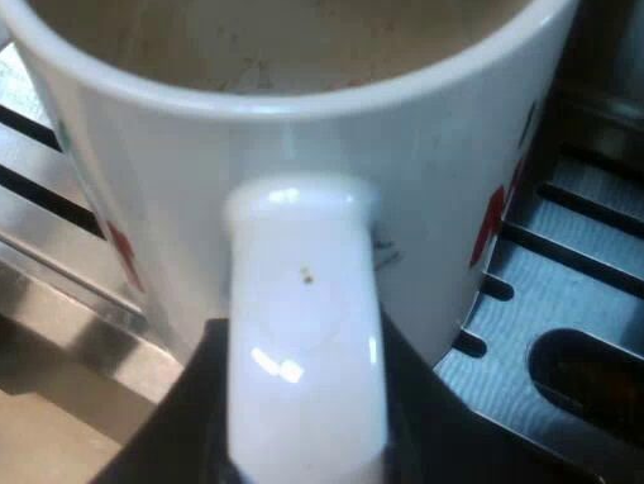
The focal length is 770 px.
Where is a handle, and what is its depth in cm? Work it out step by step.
Location: (306, 402)
Edges: (231, 329), (380, 329)
Span in the image = 380 - 231 = 149 px
Real span ≈ 1.6 cm
Depth = focal length * real span / span in the image = 770 * 1.6 / 149 = 8.3 cm
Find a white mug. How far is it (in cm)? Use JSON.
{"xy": [292, 72], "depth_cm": 17.2}
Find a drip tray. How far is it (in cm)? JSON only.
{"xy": [567, 354], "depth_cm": 17.1}
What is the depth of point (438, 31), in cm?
15.1
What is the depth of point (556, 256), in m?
0.18
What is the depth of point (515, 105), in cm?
10.1
